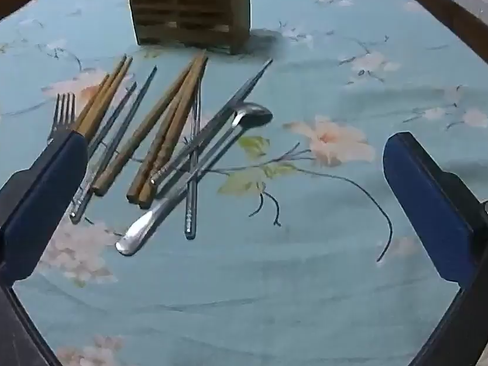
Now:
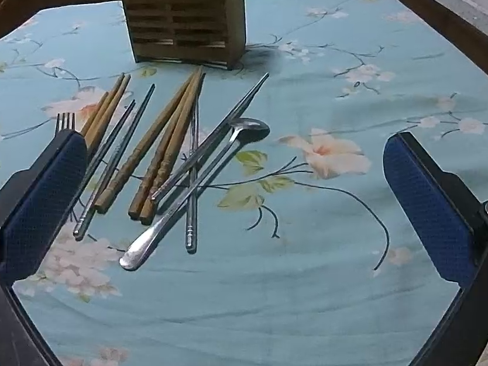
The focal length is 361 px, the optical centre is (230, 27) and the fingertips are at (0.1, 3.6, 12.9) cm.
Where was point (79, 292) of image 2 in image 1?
[75, 277]
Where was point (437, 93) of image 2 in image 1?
[443, 84]
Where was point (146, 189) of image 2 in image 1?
[146, 172]
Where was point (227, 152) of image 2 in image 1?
[229, 137]
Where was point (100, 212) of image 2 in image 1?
[98, 195]
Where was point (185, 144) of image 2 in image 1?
[187, 127]
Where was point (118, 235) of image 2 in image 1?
[116, 218]
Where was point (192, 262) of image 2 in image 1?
[191, 248]
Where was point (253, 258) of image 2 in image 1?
[254, 245]
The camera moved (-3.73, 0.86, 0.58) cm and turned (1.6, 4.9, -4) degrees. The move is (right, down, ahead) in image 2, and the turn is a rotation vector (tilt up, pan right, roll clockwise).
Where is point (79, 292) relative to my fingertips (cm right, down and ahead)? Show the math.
Match in image 1: (75, 277)
Lens distortion: too large to triangulate
Depth ≈ 14.5 cm
Right of the camera ≈ -8.3 cm
Down from the camera ≈ 14.6 cm
Offset = (right, down, depth) - fingertips = (-8.3, 14.6, 14.5) - (0.1, 3.6, 12.9) = (-8.4, 11.0, 1.6) cm
Between the fingers? no
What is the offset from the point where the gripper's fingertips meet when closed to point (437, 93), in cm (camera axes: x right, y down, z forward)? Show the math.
Match in image 1: (443, 84)
Lens distortion: too large to triangulate
Depth ≈ 30.0 cm
Right of the camera ≈ 19.8 cm
Down from the camera ≈ 6.3 cm
Offset = (right, down, depth) - fingertips = (19.8, 6.3, 30.0) - (0.1, 3.6, 12.9) = (19.7, 2.7, 17.1) cm
Between the fingers? no
